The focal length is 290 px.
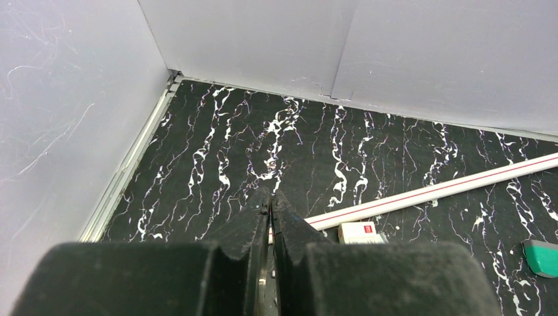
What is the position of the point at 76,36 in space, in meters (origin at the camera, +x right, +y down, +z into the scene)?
(-0.300, -0.189, 0.426)

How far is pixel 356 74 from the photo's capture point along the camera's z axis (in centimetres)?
56.8

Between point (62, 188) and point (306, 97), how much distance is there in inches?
19.42

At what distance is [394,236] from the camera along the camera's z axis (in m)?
0.486

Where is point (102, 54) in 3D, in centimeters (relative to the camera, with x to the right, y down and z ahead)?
(-29.6, -18.3, 48.5)

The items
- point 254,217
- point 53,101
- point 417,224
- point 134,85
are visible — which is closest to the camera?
point 254,217

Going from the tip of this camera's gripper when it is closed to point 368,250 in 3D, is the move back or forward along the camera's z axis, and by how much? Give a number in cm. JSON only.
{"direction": "back", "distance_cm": 11.6}

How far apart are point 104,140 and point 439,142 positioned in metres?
0.665

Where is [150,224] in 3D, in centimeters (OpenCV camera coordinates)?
(-21.7, 11.1, 49.7)

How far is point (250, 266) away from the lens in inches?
2.80

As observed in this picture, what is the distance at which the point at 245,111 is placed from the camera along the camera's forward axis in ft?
2.038

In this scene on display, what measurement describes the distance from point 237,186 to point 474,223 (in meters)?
0.429

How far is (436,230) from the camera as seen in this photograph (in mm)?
491

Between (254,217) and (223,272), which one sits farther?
(254,217)

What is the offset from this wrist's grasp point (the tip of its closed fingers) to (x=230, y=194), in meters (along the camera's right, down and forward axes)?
(-0.077, 0.044, 0.375)

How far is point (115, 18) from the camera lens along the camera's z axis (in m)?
0.492

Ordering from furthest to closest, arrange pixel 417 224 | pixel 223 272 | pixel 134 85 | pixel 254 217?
pixel 134 85
pixel 417 224
pixel 254 217
pixel 223 272

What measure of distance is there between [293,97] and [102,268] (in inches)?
24.95

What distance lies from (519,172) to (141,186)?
0.706m

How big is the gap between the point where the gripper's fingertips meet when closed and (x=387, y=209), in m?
0.399

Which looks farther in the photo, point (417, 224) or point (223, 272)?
point (417, 224)

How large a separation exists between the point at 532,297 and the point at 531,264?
50mm

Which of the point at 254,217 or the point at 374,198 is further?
the point at 374,198

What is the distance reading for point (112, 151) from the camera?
56.5cm

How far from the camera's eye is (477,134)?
1.945 feet

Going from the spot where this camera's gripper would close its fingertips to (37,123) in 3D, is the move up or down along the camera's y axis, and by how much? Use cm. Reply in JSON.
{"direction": "up", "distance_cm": 7.1}

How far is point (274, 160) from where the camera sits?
0.560m
